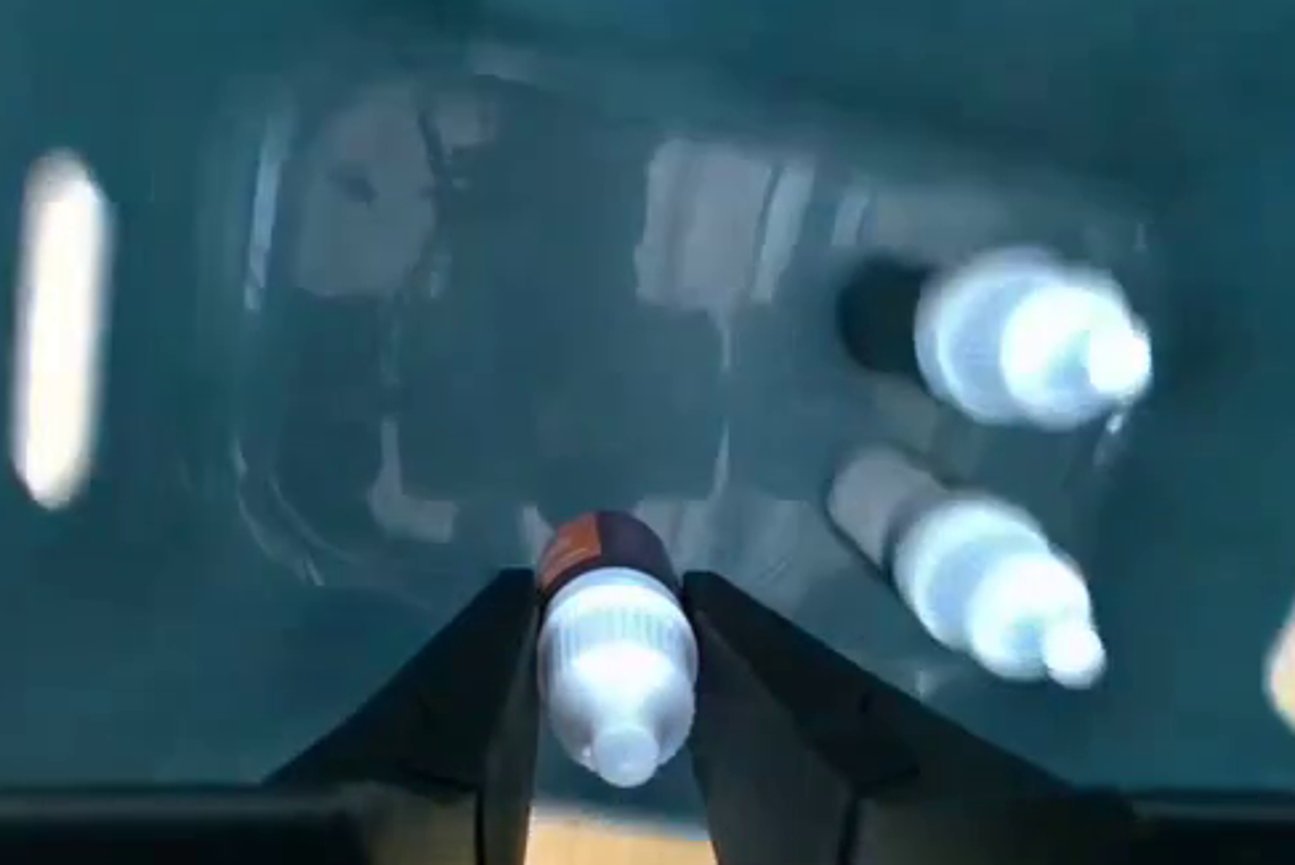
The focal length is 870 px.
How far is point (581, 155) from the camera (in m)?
0.122
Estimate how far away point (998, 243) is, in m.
0.126
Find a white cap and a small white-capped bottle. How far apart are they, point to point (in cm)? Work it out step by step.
White cap: pixel (618, 650), depth ~ 8.6 cm
Small white-capped bottle: pixel (1030, 334), depth ~ 9.2 cm
Gap in the image plane ~ 5.5 cm
Depth gap = 9.2 - 8.6 = 0.6 cm
Straight-line distance = sqrt(gap in the image plane**2 + depth gap**2) = sqrt(5.5**2 + 0.6**2) = 5.5 cm
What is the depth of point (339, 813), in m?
0.034
